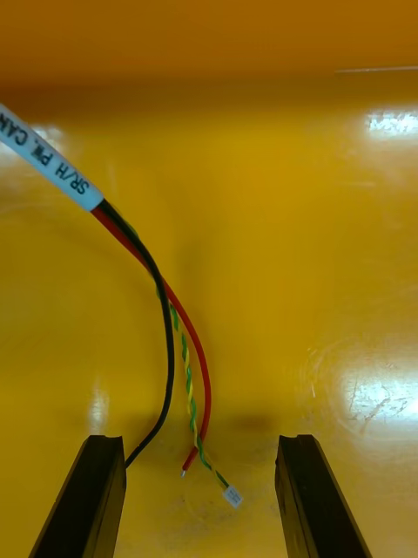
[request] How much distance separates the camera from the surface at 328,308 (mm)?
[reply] Roughly 99 mm.
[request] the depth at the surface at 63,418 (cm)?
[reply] Depth: 11.1 cm.
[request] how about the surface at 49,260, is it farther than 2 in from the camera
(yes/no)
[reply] yes
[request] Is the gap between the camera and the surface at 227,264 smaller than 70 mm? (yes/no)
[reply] no
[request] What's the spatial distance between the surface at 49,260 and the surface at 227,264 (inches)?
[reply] That's roughly 2.0 in.
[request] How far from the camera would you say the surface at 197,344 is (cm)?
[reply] Maybe 10.3 cm.
